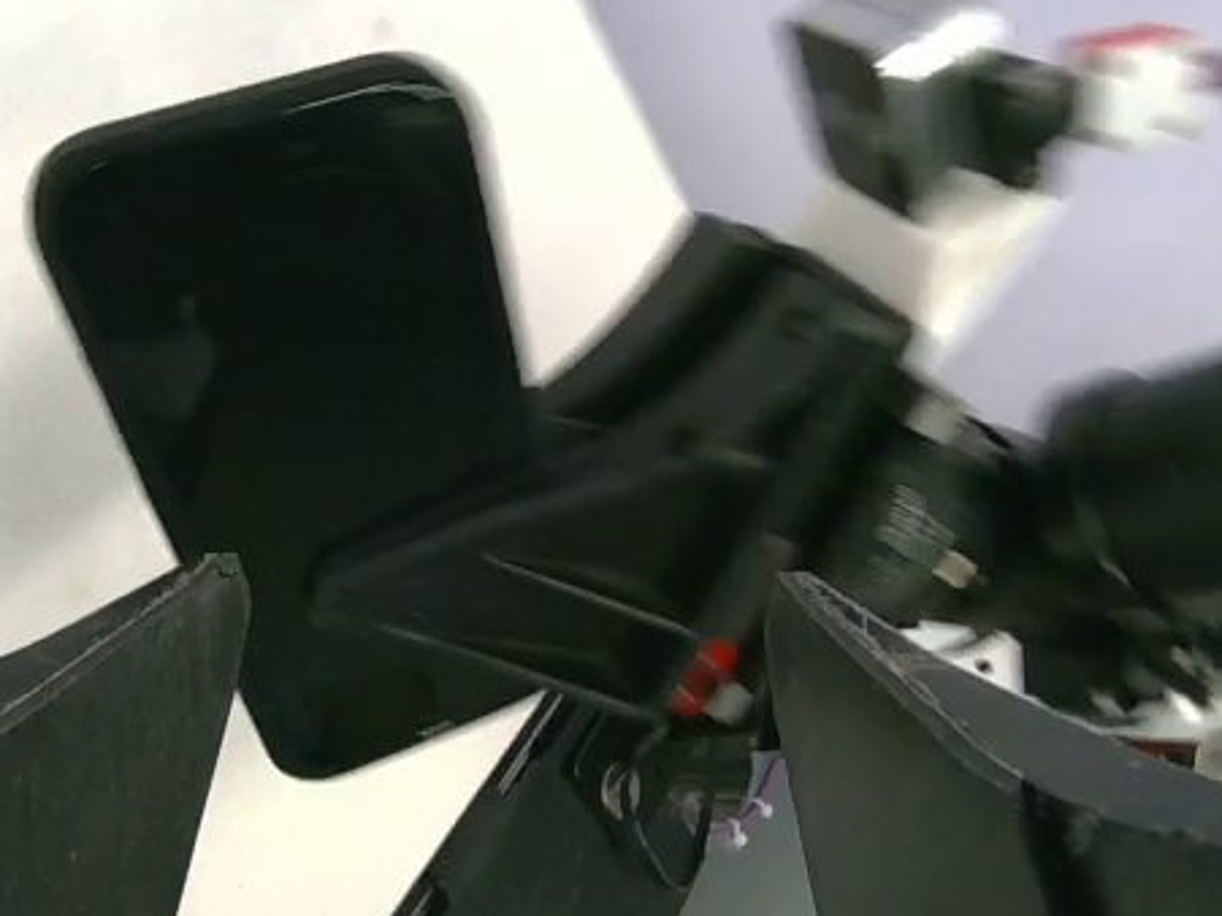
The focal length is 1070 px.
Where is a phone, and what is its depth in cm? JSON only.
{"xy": [275, 264], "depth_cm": 18.1}
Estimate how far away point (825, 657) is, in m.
0.121
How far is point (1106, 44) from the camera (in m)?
0.190
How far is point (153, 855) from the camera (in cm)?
11.8
